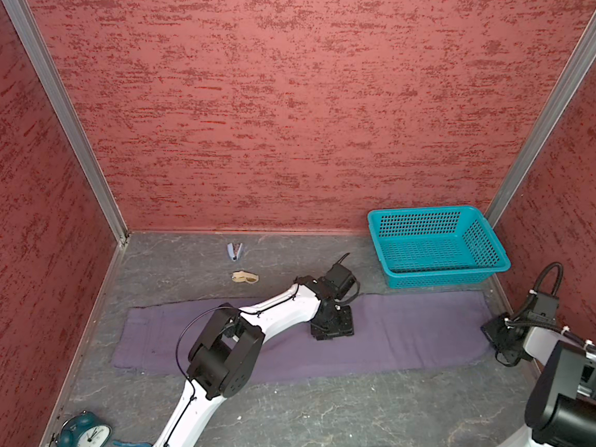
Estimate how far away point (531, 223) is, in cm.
103.8
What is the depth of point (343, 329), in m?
0.88
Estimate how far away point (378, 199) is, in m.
1.16
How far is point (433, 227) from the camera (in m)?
1.22
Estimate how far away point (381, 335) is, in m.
1.00
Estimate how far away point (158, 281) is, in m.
1.11
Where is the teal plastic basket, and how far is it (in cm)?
(436, 244), 121.4 cm
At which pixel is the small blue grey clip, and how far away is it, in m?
(233, 249), 1.171 m
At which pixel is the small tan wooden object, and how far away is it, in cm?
(240, 276), 110.4 cm
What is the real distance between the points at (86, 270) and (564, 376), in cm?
110.8
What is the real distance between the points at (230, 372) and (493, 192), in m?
1.00
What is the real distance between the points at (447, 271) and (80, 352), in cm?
101.2
